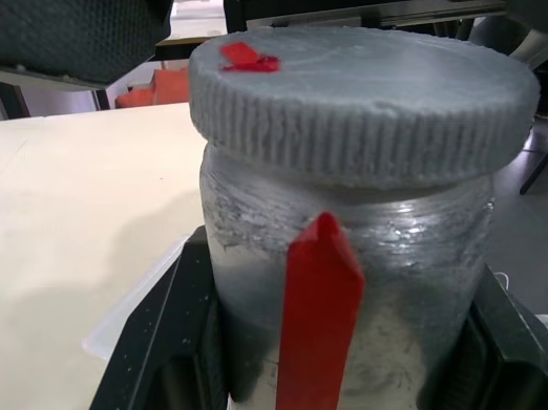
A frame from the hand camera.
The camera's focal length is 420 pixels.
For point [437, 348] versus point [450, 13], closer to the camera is point [437, 348].
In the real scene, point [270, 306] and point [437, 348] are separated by 2.6 cm, point to point.
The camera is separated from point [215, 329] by 6.6 cm.
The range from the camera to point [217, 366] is 6.7 cm.
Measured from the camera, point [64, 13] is 5.8 cm away.
